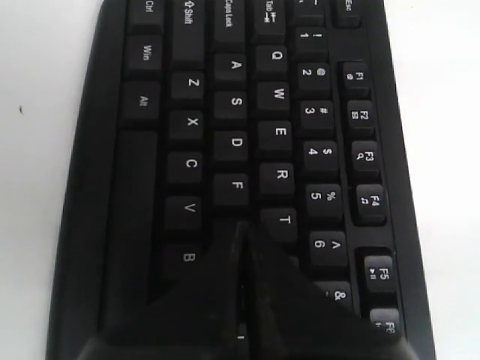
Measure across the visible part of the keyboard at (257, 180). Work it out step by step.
Real span ~ 14.3 cm
Edges: (68, 180), (409, 180)
Span in the image = 409 - 68 = 341 px
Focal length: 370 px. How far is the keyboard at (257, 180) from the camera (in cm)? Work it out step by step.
Depth = focal length * real span / span in the image = 370 * 14.3 / 341 = 15.5 cm
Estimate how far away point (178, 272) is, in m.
0.140
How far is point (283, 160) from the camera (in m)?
0.157
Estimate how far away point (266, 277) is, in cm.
8.1
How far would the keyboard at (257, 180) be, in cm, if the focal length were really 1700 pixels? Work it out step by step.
Depth = focal length * real span / span in the image = 1700 * 14.3 / 341 = 71.3 cm
